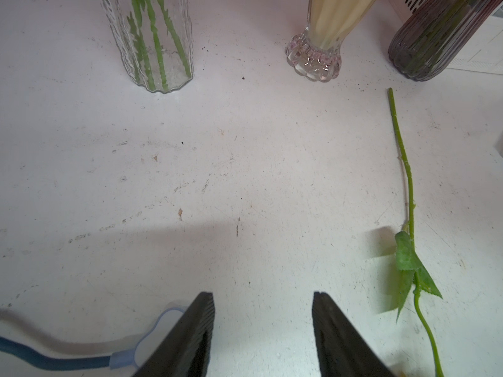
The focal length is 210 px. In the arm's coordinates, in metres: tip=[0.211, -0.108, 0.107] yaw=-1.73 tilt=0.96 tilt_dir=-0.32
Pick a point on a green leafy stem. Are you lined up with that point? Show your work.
Green leafy stem: pixel (421, 278)
Going straight down, the gripper lands at: (236, 302)
Offset right in the image ≈ 0.186 m
Offset up in the image ≈ 0.020 m
Image right, in the arm's axes = (cos(yaw), sin(yaw)) = (cos(-1.73), sin(-1.73)) = (-0.159, -0.987)
Image up, in the arm's axes = (-sin(yaw), cos(yaw)) = (0.987, -0.159)
Move = offset right × image right + offset up × image up = 0.186 × (-0.159, -0.987) + 0.020 × (0.987, -0.159) = (-0.010, -0.187) m
New position = tip + move = (0.211, -0.108) + (-0.010, -0.187) = (0.201, -0.295) m
Distance to move = √((-0.010)² + (-0.187)²) = 0.187 m
Lined up (within 0.02 m)? 0.187 ≥ 0.02, so no
